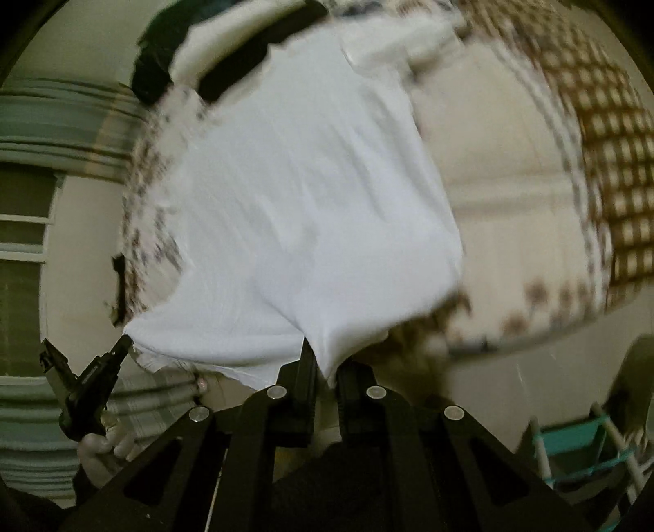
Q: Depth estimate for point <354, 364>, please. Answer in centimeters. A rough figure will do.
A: 9 centimeters
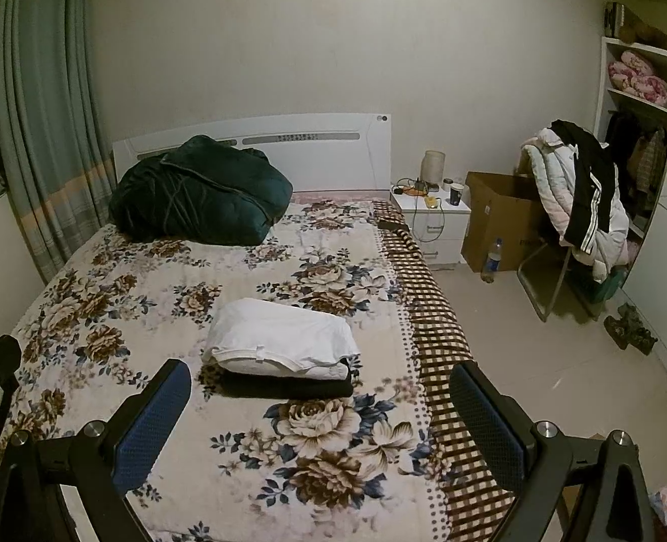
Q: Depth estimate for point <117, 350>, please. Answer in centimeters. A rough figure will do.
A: 75 centimeters
